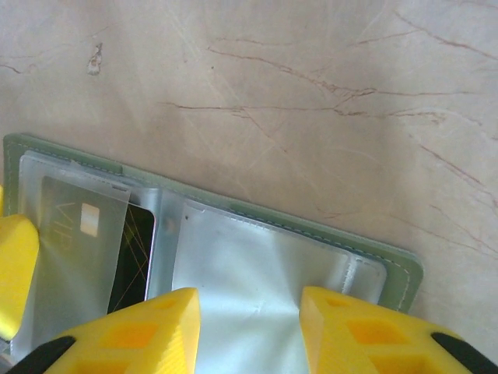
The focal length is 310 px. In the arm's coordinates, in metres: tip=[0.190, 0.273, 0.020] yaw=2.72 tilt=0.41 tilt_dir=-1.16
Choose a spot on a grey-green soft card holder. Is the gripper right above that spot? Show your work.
Grey-green soft card holder: pixel (401, 265)
Where the gripper would land: (255, 294)
Error right in the image ≈ 0.042 m
Error up in the image ≈ 0.013 m
Image right, in the arm's axes = (cos(yaw), sin(yaw)) = (cos(2.72), sin(2.72)) = (-0.912, 0.409)
Image up, in the arm's axes = (-sin(yaw), cos(yaw)) = (-0.409, -0.912)
Move = error right * image right + error up * image up = 0.042 * (-0.912, 0.409) + 0.013 * (-0.409, -0.912) = (-0.044, 0.005) m
Goal = tip + move = (0.190, 0.273) + (-0.044, 0.005) = (0.146, 0.278) m
Distance to move = sqrt((-0.044)^2 + 0.005^2) = 0.044 m
Lined up (within 0.02 m)? 0.044 >= 0.02, so no
